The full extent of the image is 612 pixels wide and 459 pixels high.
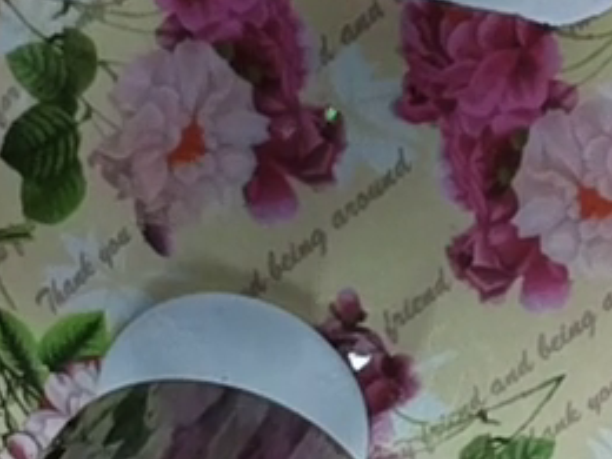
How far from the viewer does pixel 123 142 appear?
147 millimetres

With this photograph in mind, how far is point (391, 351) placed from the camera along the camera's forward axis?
0.149 meters

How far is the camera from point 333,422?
0.490ft

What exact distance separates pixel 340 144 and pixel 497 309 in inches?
1.63

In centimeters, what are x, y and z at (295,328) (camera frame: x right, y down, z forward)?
(-0.2, 1.8, 14.9)

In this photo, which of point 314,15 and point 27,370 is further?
point 27,370

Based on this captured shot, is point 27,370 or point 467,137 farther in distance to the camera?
point 27,370

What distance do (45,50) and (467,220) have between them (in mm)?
84

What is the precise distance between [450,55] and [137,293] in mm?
73

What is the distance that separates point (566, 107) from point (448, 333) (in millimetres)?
46

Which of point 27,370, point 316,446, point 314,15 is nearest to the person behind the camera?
point 316,446

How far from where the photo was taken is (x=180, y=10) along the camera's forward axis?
13.9 cm

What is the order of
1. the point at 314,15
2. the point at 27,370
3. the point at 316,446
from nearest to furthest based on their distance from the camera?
the point at 316,446 → the point at 314,15 → the point at 27,370

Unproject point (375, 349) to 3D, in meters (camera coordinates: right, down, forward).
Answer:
(0.013, 0.022, 0.149)

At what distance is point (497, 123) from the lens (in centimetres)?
13.6

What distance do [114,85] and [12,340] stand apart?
58 millimetres

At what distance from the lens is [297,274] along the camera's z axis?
0.148 m

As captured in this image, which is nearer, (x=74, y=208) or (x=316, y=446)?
(x=316, y=446)

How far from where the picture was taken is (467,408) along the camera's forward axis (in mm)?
150

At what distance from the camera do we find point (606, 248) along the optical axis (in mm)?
139

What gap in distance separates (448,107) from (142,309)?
6.9cm

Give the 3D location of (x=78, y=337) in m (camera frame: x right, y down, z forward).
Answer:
(-0.046, 0.022, 0.158)

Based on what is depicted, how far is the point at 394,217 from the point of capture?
143mm
